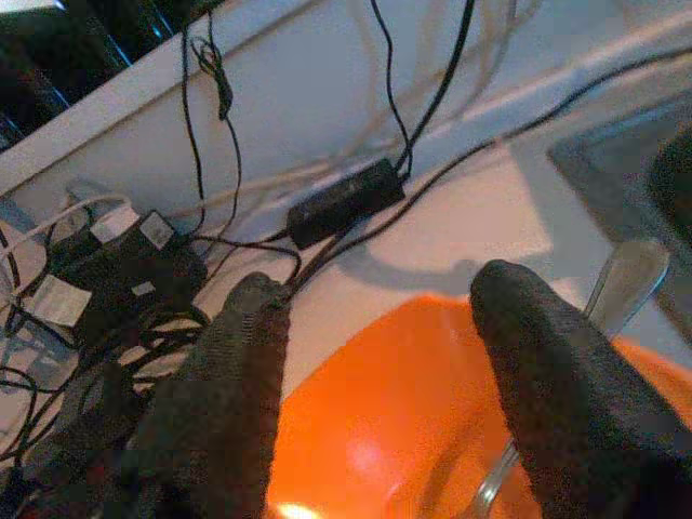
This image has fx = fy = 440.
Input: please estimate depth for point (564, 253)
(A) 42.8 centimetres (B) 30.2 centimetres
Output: (B) 30.2 centimetres
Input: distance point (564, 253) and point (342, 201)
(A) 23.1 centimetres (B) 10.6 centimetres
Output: (A) 23.1 centimetres
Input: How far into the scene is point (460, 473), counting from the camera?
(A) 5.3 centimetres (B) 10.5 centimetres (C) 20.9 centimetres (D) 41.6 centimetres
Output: (C) 20.9 centimetres
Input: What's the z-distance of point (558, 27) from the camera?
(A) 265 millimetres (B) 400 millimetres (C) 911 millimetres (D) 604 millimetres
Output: (B) 400 millimetres
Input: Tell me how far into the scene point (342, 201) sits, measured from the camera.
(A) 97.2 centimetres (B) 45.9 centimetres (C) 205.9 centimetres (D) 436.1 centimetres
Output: (B) 45.9 centimetres
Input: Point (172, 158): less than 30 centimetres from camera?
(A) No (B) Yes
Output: (A) No
